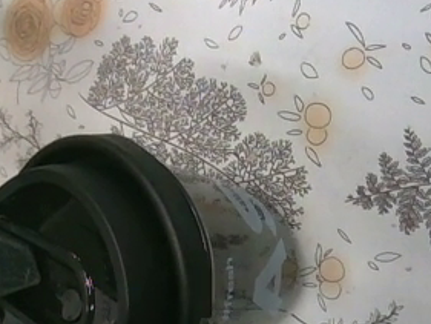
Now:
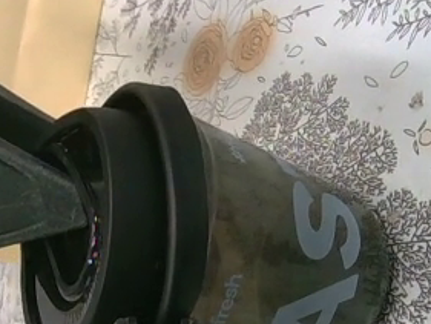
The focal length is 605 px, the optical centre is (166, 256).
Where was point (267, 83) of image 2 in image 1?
[106, 47]
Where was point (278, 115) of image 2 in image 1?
[124, 77]
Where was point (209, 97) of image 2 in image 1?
[42, 62]
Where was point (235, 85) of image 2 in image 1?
[70, 49]
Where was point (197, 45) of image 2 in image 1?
[16, 10]
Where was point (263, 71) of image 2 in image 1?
[99, 35]
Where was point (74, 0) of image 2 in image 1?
out of view
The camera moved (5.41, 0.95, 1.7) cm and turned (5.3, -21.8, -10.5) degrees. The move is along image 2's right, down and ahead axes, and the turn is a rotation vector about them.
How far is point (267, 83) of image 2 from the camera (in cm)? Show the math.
Match in image 1: (106, 47)
Lens distortion: small
Corrected for the turn = (106, 47) rotated by (-5.3, 21.8, 10.5) degrees = (374, 114)
Parallax in x = 374 - 267 = 107 px
Pixels from centre = 374 - 166 = 208 px
Depth = (focal length * move right - pixels from centre * move ahead) / parallax = (605 * 5.41 - 208 * 1.7) / 107 = (3273.05 - 353.6) / 107 = 2919.45 / 107 = 27.3 cm
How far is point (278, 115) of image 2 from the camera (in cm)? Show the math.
Match in image 1: (124, 77)
Lens distortion: small
Corrected for the turn = (124, 77) rotated by (-5.3, 21.8, 10.5) degrees = (388, 145)
Parallax in x = 388 - 278 = 110 px
Pixels from centre = 388 - 166 = 222 px
Depth = (focal length * move right - pixels from centre * move ahead) / parallax = (605 * 5.41 - 222 * 1.7) / 110 = (3273.05 - 377.4) / 110 = 2895.65 / 110 = 26.3 cm
